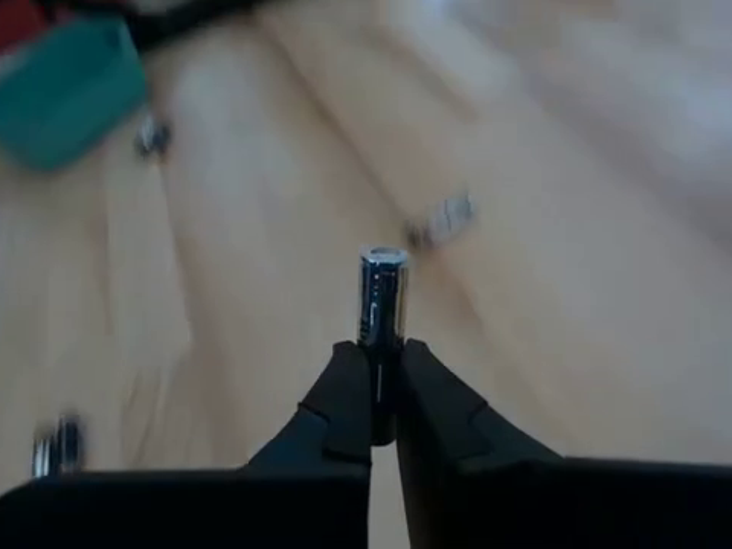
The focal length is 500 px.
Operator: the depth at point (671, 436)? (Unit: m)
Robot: 0.192 metres.
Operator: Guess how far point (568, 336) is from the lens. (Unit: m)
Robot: 0.225 metres.
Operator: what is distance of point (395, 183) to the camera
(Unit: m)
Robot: 0.311 metres.
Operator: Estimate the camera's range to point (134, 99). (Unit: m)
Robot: 0.449 metres.
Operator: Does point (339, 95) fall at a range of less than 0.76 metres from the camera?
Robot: Yes.
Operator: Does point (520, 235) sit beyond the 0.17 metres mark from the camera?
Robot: Yes.
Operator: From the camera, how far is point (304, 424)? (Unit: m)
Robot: 0.068 metres.
